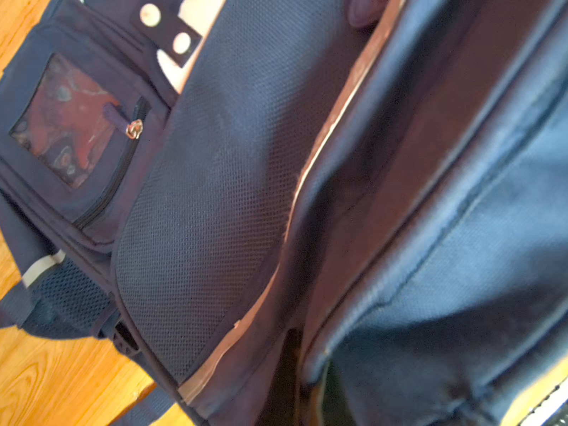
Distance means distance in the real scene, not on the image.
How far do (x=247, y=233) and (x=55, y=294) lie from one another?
188mm

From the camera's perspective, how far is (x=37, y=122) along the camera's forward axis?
203 mm

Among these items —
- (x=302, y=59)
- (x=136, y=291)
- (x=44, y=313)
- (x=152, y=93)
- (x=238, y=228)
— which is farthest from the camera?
(x=44, y=313)

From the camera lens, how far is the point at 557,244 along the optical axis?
0.060m

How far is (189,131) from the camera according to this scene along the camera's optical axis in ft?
0.423

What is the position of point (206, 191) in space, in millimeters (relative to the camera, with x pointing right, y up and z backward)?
(-39, 11, -125)

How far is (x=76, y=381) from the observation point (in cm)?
28.5

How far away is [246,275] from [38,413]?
13.83 inches

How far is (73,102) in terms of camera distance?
0.194m

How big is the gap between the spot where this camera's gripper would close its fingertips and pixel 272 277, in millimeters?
31

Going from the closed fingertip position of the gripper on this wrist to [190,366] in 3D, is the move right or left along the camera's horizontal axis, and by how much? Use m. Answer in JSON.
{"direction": "left", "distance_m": 0.056}

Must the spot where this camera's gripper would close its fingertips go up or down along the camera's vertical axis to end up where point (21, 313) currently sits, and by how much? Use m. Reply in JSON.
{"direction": "down", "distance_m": 0.035}

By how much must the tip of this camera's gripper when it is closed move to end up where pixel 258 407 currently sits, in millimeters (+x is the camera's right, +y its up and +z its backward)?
(-19, -36, -20)

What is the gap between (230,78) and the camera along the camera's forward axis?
0.113 m

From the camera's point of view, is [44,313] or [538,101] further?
[44,313]

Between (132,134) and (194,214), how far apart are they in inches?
3.61

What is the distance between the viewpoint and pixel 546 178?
0.055m

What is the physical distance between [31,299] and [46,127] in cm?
13.6

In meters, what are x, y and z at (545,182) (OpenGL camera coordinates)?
(0.067, 0.007, -0.055)

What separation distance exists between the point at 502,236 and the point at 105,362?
1.177 feet

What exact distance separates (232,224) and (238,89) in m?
0.060

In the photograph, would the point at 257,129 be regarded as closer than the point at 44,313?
Yes

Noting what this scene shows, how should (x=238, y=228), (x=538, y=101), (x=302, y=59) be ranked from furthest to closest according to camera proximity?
(x=238, y=228)
(x=302, y=59)
(x=538, y=101)

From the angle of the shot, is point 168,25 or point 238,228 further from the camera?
point 168,25

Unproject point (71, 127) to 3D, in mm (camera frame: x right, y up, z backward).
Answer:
(-161, 61, -195)

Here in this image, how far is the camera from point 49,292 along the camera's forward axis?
0.681 feet

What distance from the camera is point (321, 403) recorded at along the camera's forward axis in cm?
6.1
